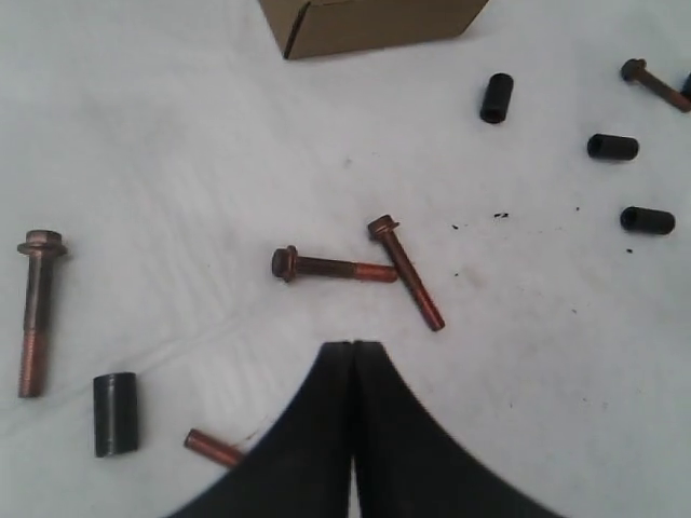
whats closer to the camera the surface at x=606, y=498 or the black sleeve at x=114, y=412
The black sleeve at x=114, y=412 sits closer.
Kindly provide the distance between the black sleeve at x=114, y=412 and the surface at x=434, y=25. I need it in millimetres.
~307 mm
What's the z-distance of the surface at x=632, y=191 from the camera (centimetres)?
I'd estimate 41.1 cm.
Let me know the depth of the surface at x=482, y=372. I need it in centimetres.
Its depth is about 31.5 cm.
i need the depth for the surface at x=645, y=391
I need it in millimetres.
Around 354 mm.
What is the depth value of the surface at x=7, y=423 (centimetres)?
I'd say 22.6 cm.
